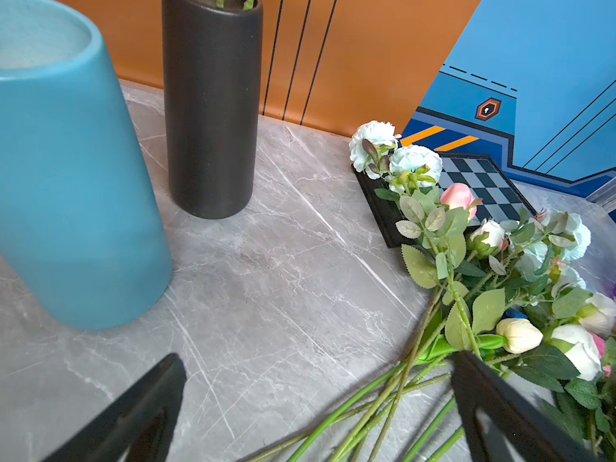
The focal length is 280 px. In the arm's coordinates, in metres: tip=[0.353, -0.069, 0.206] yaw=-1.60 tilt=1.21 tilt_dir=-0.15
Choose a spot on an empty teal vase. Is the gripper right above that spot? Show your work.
Empty teal vase: at (39, 160)
Spot straight below the gripper: (248, 428)
Gap right in the picture ≈ -0.125 m
Gap up in the picture ≈ 0.068 m
Picture right, in the arm's axes = (cos(yaw), sin(yaw)) = (cos(-1.60), sin(-1.60)) = (-0.029, -1.000)
Picture up, in the arm's axes = (-sin(yaw), cos(yaw)) = (1.000, -0.029)
Move = gap right × picture right + gap up × picture up = -0.125 × (-0.029, -1.000) + 0.068 × (1.000, -0.029) = (0.072, 0.123) m
New position = tip + move = (0.353, -0.069) + (0.072, 0.123) = (0.425, 0.054) m
Length of the move = √(0.072² + 0.123²) = 0.143 m
Lined up (within 0.02 m)? 0.143 ≥ 0.02, so no
